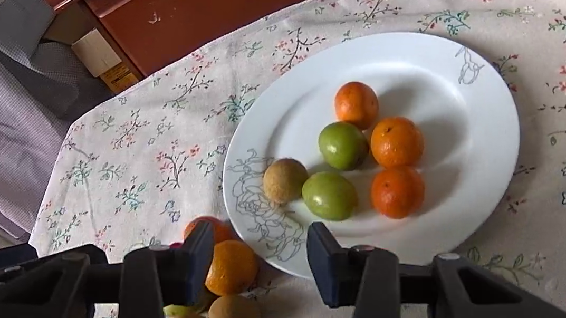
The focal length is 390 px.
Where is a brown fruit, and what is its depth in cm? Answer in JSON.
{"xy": [234, 315], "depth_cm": 20.1}
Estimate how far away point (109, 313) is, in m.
0.267
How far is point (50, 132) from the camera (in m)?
0.588
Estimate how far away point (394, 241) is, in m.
0.198
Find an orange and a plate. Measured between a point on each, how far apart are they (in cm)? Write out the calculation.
Orange: at (398, 187), depth ≈ 19.7 cm
Plate: at (430, 79), depth ≈ 26.3 cm
Difference in the image plane ≈ 8.5 cm
Depth difference = 26.3 - 19.7 = 6.6 cm
Distance = sqrt(difference in the image plane^2 + depth difference^2) = sqrt(8.5^2 + 6.6^2) = 10.8 cm
